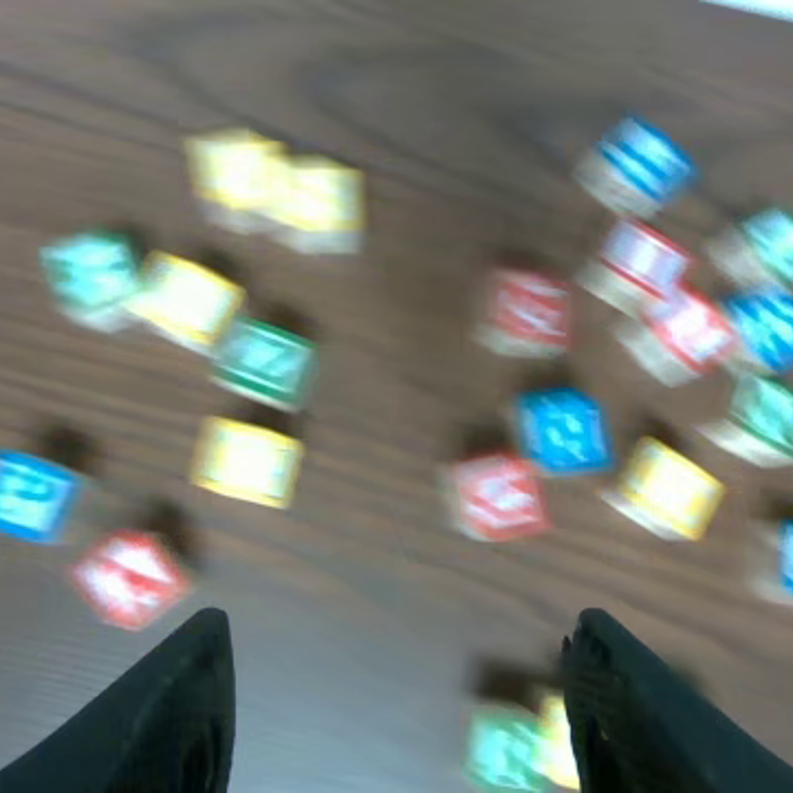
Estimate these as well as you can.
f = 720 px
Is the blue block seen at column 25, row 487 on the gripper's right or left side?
Left

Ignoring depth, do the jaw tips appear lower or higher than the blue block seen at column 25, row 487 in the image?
Lower

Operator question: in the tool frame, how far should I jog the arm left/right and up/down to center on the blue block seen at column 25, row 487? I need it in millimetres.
150 millimetres to the left / 89 millimetres down

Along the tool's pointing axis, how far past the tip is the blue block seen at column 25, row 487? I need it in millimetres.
173 millimetres

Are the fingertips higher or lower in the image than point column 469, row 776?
Higher

